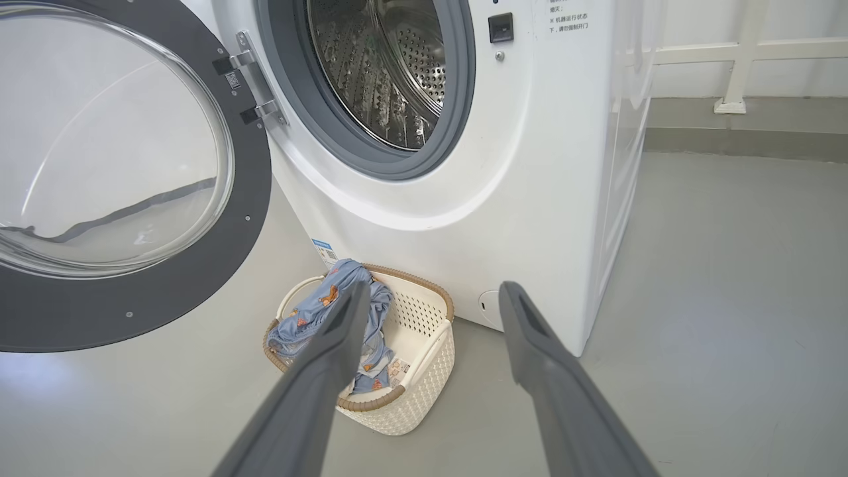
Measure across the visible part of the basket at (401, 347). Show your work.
True size ≈ 22.7 cm
Edge pixels: (384, 434), (416, 277)
Apparent size = √((416 - 384)² + (434 - 277)²) = 160 px
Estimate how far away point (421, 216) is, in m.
0.49
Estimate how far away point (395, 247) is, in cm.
56.3
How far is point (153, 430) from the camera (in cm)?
57.9
